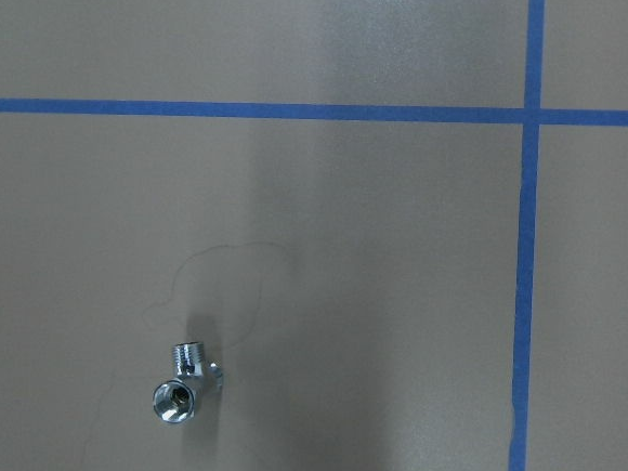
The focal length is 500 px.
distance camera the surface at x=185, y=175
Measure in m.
around 0.347 metres
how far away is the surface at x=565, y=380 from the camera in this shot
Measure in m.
around 0.309 metres
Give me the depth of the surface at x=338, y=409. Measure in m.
around 0.325 metres
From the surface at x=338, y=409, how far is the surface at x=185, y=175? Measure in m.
around 0.188 metres
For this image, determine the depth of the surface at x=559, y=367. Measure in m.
around 0.310 metres
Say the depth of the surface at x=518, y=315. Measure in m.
around 0.314 metres
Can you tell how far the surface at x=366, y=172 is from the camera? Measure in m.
around 0.331 metres
